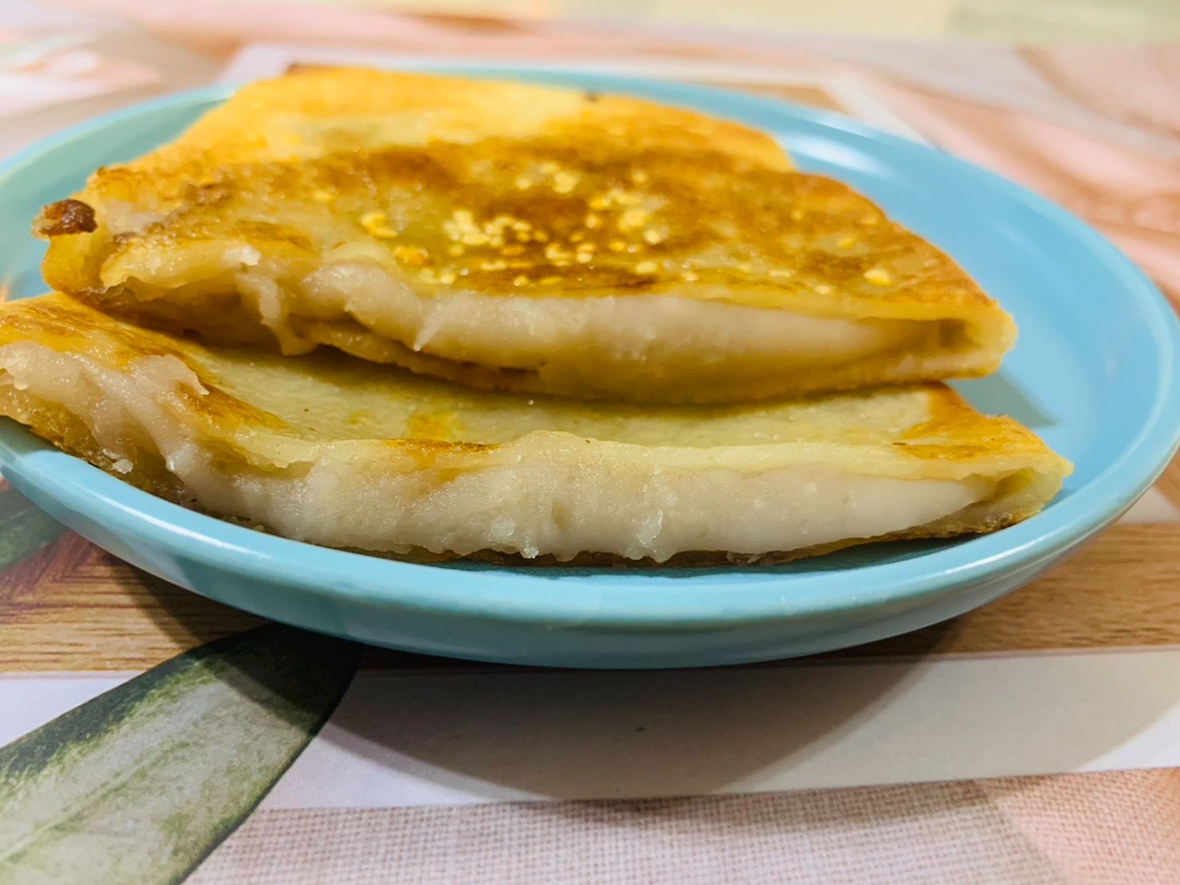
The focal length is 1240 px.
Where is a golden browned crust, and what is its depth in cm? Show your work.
Pixel: (492, 211)
Edges: (46, 211), (1002, 310)
Span in the image = √((1002 − 46)² + (310 − 211)²) = 961 px
Actual span ≈ 14.5 cm
Distance = focal length × actual span ÷ span in the image = 1240 × 14.5 ÷ 961 = 18.7 cm
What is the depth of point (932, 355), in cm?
18.2
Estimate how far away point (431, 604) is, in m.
0.13
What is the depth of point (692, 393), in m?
0.18
